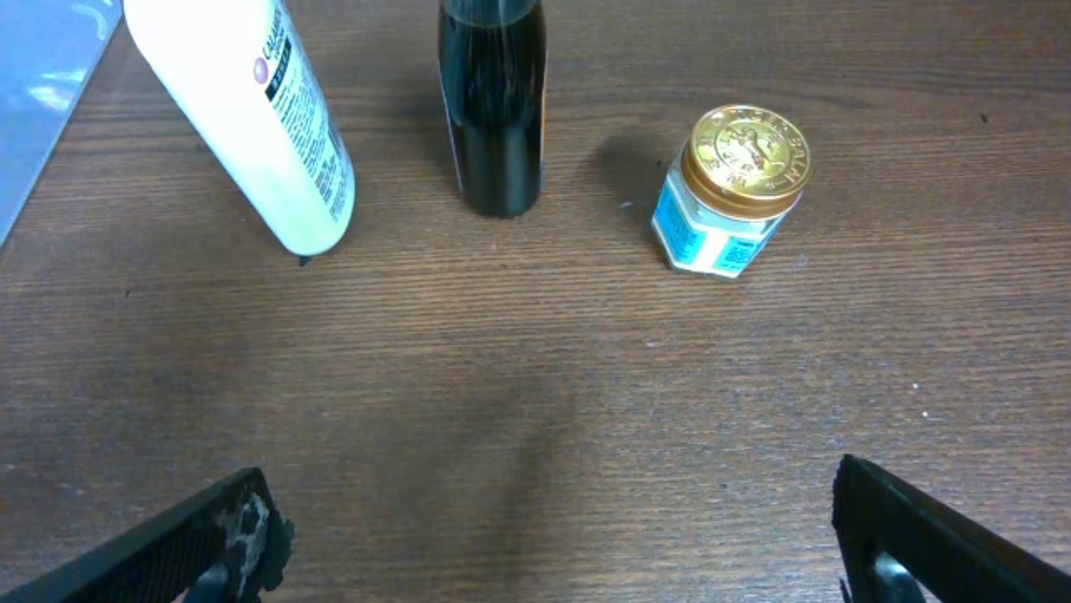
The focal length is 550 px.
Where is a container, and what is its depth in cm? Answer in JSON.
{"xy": [738, 175], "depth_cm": 16.3}
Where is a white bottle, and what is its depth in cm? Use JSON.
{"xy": [221, 49], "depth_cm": 12.9}
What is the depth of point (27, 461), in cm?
17.6
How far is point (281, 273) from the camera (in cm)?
20.7
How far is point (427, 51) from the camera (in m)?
0.26
